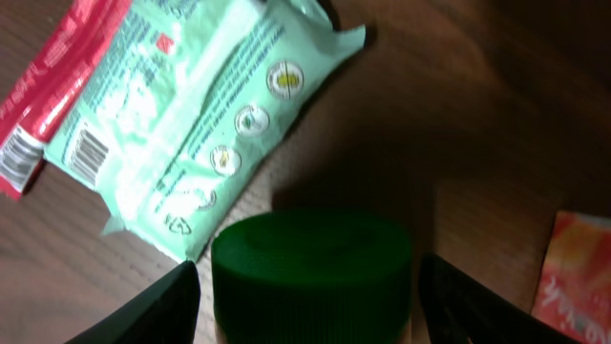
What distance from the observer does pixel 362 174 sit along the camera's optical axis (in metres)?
0.134

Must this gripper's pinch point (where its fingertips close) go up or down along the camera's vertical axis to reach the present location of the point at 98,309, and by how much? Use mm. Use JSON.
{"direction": "down", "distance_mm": 38}

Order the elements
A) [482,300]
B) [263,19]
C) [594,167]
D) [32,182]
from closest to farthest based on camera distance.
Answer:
[482,300] < [263,19] < [594,167] < [32,182]

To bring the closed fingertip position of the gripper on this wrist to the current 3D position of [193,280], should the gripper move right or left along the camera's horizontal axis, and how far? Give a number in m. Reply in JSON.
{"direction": "left", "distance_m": 0.032}

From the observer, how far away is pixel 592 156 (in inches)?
4.84

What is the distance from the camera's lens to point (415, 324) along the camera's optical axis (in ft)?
0.468

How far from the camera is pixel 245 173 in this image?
0.123 metres

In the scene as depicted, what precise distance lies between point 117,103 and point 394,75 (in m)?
0.108

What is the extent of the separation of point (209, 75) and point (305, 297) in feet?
0.264

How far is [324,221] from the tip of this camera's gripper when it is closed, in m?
0.035

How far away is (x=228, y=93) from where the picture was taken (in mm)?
110

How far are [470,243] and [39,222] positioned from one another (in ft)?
0.680

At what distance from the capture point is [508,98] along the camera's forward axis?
123 millimetres

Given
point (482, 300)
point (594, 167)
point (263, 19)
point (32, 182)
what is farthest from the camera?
point (32, 182)

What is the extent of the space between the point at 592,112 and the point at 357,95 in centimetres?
9.2

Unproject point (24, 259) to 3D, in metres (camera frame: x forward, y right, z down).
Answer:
(0.160, -0.145, 0.046)

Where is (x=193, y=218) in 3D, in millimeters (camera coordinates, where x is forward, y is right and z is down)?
(127, -45, 20)

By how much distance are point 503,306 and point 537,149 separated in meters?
0.090

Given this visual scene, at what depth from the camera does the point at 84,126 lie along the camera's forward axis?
0.390 ft

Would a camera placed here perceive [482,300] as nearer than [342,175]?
Yes

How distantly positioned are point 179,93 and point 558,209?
0.158 meters

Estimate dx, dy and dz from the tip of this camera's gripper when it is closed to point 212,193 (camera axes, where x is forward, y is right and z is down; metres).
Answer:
(0.028, -0.036, -0.026)

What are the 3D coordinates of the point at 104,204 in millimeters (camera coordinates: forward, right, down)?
(150, -96, 17)

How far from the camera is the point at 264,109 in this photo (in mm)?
110

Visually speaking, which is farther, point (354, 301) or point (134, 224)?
point (134, 224)

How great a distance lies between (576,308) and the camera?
0.358ft

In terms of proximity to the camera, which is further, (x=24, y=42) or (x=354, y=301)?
(x=24, y=42)
